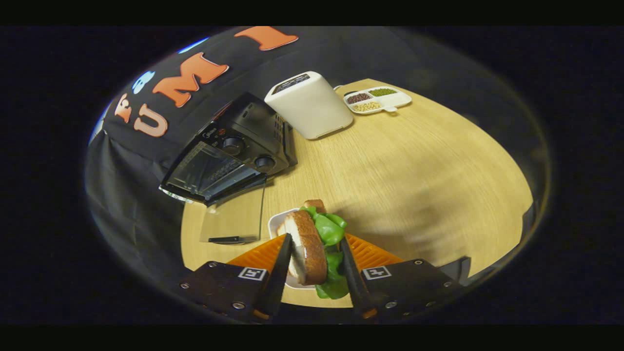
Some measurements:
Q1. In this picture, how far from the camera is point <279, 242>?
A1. 12.3 centimeters.

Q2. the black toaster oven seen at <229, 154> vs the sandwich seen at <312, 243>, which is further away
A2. The black toaster oven.

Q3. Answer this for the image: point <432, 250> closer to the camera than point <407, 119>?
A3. Yes.

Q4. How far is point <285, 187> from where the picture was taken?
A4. 32.9 centimeters.

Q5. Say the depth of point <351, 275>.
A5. 7.9 centimeters.

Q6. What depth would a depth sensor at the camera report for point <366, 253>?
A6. 10.2 centimeters.

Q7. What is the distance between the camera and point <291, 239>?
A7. 13.1 centimeters.

